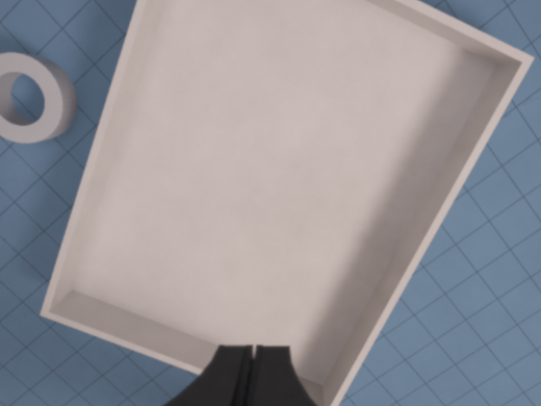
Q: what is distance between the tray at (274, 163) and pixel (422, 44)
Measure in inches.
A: 4.7 inches
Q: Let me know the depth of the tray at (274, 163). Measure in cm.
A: 29.8 centimetres
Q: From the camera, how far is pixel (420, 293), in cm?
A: 32.0 centimetres
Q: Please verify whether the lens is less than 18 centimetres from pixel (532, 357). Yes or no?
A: no
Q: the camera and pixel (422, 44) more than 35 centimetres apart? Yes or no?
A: no
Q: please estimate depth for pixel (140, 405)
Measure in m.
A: 0.359 metres
